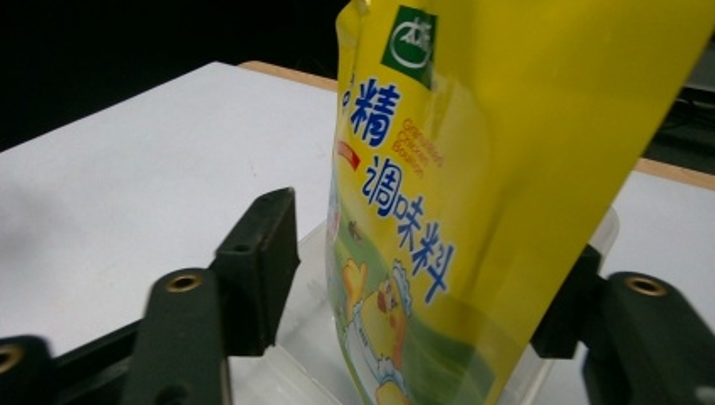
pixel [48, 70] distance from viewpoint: 27.8 in
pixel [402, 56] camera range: 3.1 in
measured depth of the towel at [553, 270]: can't see any towel
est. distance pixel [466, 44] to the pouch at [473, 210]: 1.1 in
